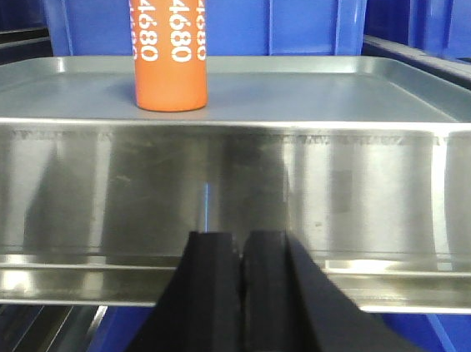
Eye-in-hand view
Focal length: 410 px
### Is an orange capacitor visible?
Yep

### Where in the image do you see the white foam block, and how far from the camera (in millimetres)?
White foam block not visible

